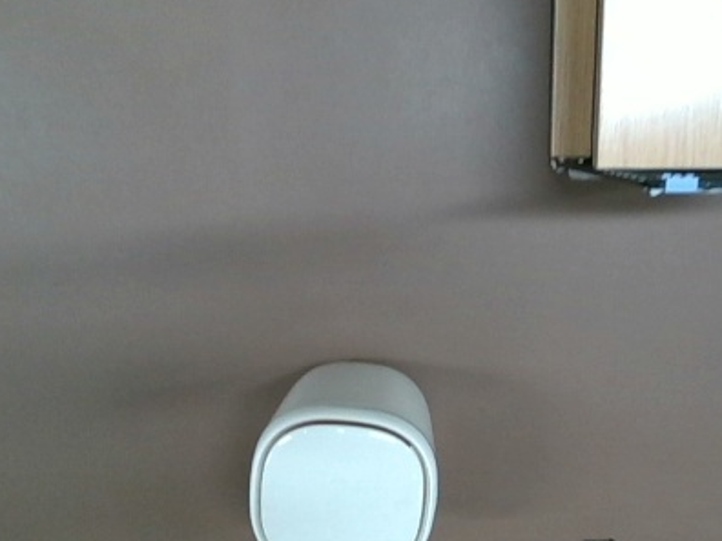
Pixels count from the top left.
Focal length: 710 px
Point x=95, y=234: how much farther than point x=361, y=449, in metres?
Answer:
~0.131 meters
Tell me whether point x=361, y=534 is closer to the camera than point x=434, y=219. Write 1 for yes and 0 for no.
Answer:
1
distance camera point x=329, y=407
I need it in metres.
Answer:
~0.497 meters
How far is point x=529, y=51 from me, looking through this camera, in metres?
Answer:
~0.561 meters
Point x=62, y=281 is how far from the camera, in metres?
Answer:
~0.629 meters
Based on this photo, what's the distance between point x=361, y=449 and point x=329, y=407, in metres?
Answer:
~0.037 meters
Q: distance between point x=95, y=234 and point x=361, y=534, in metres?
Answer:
~0.336 meters
